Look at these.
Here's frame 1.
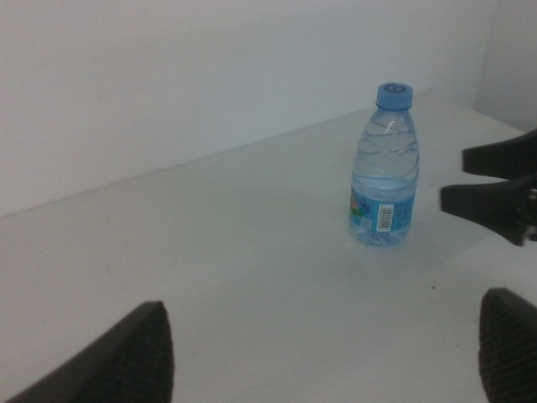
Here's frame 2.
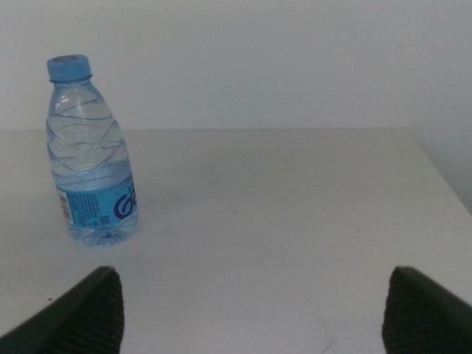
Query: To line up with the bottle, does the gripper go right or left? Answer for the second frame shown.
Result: Left.
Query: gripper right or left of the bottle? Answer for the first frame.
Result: Left.
